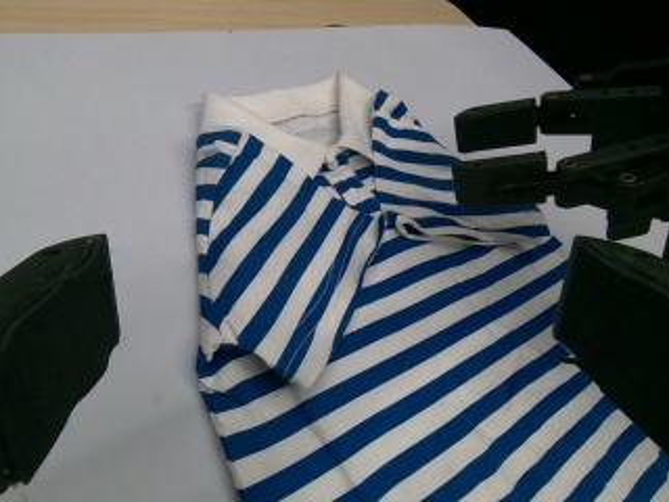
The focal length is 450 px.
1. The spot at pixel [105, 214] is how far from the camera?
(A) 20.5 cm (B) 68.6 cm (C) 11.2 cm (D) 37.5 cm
A
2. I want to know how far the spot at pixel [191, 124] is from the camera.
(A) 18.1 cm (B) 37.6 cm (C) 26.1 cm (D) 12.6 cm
C
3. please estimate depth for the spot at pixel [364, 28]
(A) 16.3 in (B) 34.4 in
A
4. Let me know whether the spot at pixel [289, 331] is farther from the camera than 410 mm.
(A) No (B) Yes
A
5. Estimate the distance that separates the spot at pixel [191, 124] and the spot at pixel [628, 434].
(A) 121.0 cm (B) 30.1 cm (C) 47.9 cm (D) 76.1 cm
B
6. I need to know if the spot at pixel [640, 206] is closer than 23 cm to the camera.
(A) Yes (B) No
A
